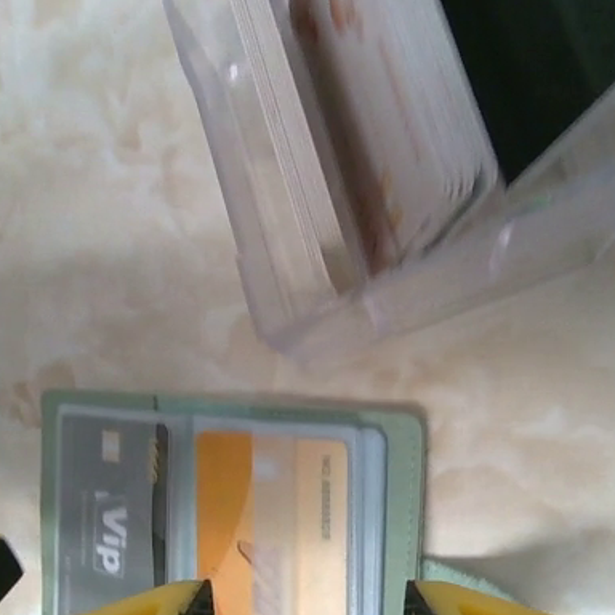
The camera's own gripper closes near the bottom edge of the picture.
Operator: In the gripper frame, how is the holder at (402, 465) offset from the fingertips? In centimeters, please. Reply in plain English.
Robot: Move the gripper 2.7 centimeters to the right, 3.0 centimeters down and 8.2 centimeters forward.
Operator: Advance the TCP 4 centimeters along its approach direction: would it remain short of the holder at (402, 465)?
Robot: yes
